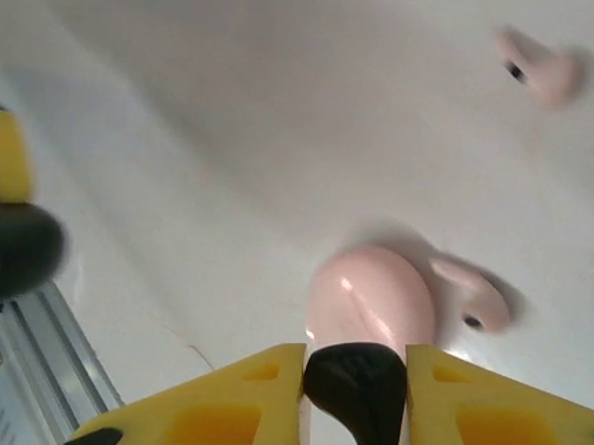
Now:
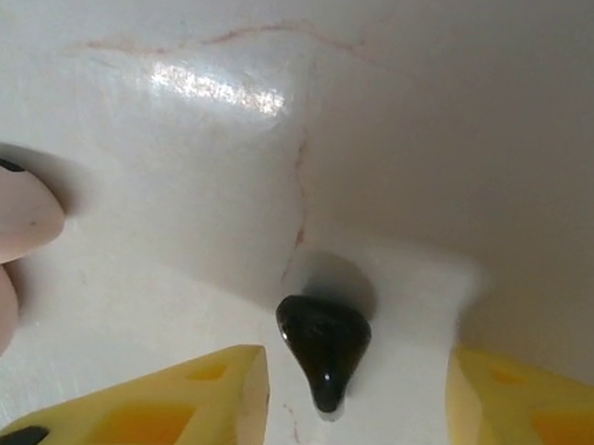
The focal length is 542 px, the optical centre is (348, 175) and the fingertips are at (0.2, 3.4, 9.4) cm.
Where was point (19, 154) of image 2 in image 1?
[497, 281]
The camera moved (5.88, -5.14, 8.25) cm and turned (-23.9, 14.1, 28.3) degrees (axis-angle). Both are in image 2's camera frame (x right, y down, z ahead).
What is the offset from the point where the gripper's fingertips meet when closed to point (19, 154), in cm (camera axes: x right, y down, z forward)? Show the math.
Same point in image 1: (497, 281)
Lens distortion: small
Without the rotation = (497, 281) rotated by (23.9, -14.1, -28.3) degrees = (342, 9)
Parallax in x = 342 − 19 = 323 px
Pixels from centre = 342 − 348 = -6 px
Depth = (focal length × move right − pixels from centre × move ahead) / parallax = (542 × 5.88 − (-6) × 8.25) / 323 = (3186.96 − (-49.5)) / 323 = 3236.46 / 323 = 10.0 cm
Right of the camera = (x − centre x) × depth / focal length = (19 − 348) × 10.0 / 542 = -6.1 cm
Down from the camera = (y − centre y) × depth / focal length = (154 − 175) × 10.0 / 542 = -0.4 cm
Offset = (right, down, depth) − fingertips = (-6.1, -0.4, 10.0) − (0.2, 3.4, 9.4) = (-6.3, -3.8, 0.6) cm
Between the fingers? no
